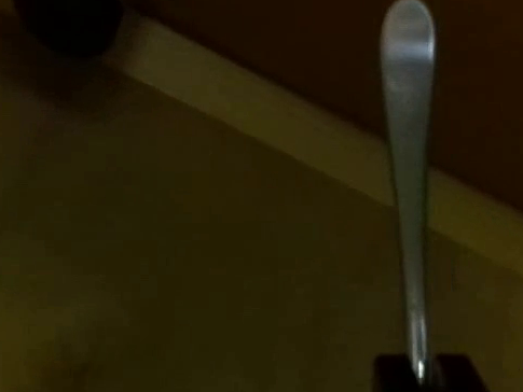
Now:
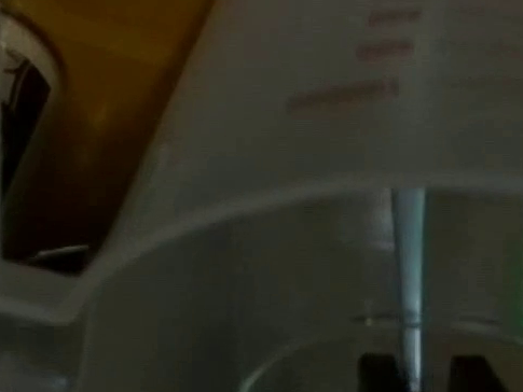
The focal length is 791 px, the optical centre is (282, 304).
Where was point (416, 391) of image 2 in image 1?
on the gripper
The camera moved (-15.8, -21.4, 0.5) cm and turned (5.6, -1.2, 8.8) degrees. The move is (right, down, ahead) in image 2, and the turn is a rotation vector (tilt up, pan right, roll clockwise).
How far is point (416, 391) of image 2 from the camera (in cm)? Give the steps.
In image 1: it moves with the camera, so can't triangulate
Depth by eye ≈ 15.2 cm
